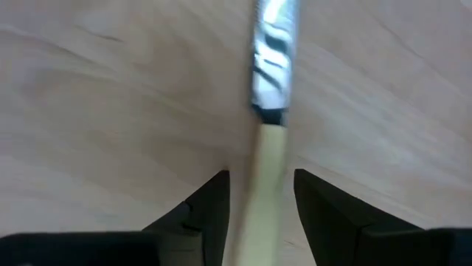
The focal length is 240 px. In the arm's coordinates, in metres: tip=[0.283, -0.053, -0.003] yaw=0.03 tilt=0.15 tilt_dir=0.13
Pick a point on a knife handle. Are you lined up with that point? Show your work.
Knife handle: pixel (267, 177)
Going straight down, the gripper lands at: (258, 174)
Gap right in the picture ≈ 0.004 m
Gap up in the picture ≈ -0.002 m
Picture right, in the arm's axes = (cos(yaw), sin(yaw)) = (cos(0.03), sin(0.03)) = (1.000, 0.030)
Picture up, in the arm's axes = (-sin(yaw), cos(yaw)) = (-0.030, 1.000)
Move = gap right × picture right + gap up × picture up = 0.004 × (1.000, 0.030) + (-0.002) × (-0.030, 1.000) = (0.004, -0.002) m
New position = tip + move = (0.283, -0.053) + (0.004, -0.002) = (0.287, -0.055) m
Length of the move = √(0.004² + (-0.002)²) = 0.004 m
Lined up (within 0.02 m)? 0.004 < 0.02, so yes
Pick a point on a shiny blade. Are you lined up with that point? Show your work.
Shiny blade: pixel (273, 48)
Going straight down, the gripper lands at: (258, 174)
Gap right in the picture ≈ 0.009 m
Gap up in the picture ≈ 0.056 m
Picture right, in the arm's axes = (cos(yaw), sin(yaw)) = (cos(0.03), sin(0.03)) = (1.000, 0.030)
Picture up, in the arm's axes = (-sin(yaw), cos(yaw)) = (-0.030, 1.000)
Move = gap right × picture right + gap up × picture up = 0.009 × (1.000, 0.030) + 0.056 × (-0.030, 1.000) = (0.007, 0.056) m
New position = tip + move = (0.283, -0.053) + (0.007, 0.056) = (0.290, 0.003) m
Length of the move = √(0.007² + 0.056²) = 0.056 m
Lined up (within 0.02 m)? 0.056 ≥ 0.02, so no
